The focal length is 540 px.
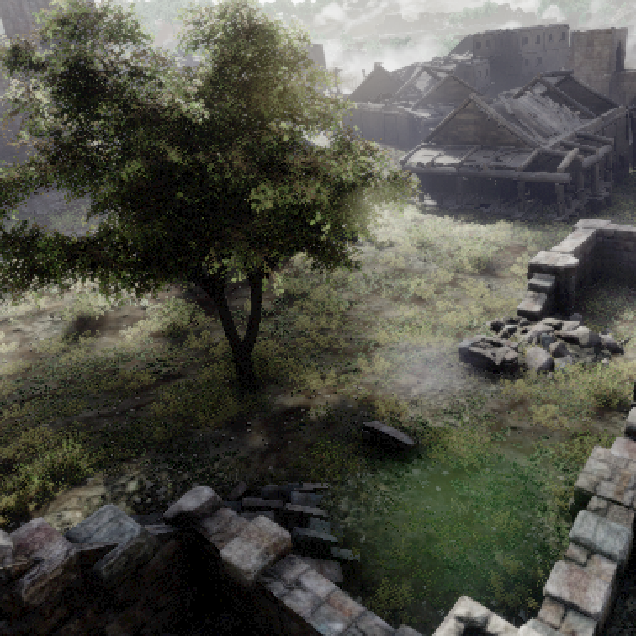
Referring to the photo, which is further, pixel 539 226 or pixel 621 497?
pixel 539 226

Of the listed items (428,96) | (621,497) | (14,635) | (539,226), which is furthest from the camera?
(428,96)

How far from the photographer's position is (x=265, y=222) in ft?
38.6

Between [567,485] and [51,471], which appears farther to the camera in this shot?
[51,471]

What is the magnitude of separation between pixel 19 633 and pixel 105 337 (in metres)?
13.2

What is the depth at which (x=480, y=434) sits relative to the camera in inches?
515

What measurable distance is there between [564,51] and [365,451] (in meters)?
76.8

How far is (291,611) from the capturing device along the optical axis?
7069 millimetres

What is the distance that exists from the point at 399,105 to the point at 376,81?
1018 cm

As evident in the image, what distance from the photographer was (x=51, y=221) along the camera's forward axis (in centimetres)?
3291

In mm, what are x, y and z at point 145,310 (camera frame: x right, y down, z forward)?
(-5916, -359, 20260)

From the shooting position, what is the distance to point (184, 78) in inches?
416

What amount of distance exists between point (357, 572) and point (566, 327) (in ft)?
35.8

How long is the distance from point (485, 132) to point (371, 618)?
3108cm

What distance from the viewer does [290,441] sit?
43.1 feet

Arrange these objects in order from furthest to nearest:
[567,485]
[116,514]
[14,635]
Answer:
[567,485] → [116,514] → [14,635]

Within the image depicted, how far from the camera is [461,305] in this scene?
20.1 meters

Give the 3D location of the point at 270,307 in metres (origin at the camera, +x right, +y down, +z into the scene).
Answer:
(-1.64, -0.47, 20.46)

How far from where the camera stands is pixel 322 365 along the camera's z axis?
16.6 metres

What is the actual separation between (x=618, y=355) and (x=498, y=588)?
9.84 m

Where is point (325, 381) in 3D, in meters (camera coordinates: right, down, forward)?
(0.31, 1.72, 15.41)

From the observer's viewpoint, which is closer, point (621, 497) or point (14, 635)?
point (14, 635)

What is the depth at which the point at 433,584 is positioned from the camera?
9576mm
